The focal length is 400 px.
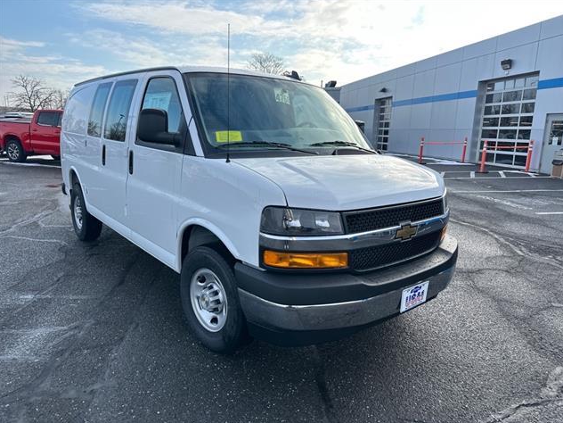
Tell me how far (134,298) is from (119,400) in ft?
5.19

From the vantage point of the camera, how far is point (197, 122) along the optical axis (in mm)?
3093

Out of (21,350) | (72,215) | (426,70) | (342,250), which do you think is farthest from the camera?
(426,70)

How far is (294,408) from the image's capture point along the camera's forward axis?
253 cm

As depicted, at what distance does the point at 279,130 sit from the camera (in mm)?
3424

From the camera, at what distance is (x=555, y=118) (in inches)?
607

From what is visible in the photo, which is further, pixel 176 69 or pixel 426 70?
pixel 426 70

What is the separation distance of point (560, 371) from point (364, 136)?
2603 mm

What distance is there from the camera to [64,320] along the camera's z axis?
3.55 m

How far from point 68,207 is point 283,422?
7.53 metres

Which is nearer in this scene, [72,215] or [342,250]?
[342,250]

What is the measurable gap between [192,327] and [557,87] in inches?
684

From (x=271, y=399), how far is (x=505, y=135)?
63.0 feet

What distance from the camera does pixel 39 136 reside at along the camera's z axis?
15.4 m

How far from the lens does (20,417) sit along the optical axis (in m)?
2.39

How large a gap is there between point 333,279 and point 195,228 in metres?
1.28

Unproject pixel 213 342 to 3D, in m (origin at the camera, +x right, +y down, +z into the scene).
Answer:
(-0.50, 0.96, 2.96)

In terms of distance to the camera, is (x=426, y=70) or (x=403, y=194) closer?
(x=403, y=194)

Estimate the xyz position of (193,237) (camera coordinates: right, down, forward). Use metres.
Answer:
(-0.69, 0.21, 3.15)

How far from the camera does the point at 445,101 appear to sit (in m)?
21.8

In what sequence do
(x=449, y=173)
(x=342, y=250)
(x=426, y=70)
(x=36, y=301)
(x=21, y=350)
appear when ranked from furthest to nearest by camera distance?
(x=426, y=70) > (x=449, y=173) > (x=36, y=301) > (x=21, y=350) > (x=342, y=250)

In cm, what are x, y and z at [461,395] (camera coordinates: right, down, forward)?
(120, 123, 267)

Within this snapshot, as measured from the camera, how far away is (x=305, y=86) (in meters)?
4.26
